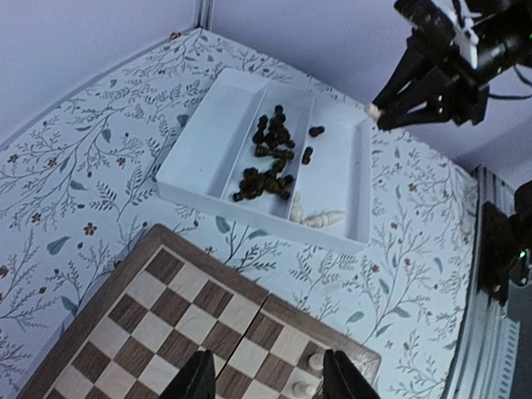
Q: How far am I from the white tray at (199, 175), measured at the fingertips?
A: 32.8 centimeters
Q: How far would the fingers have to move in a straight line to touch the board at (171, 303)?
A: 21.2 centimeters
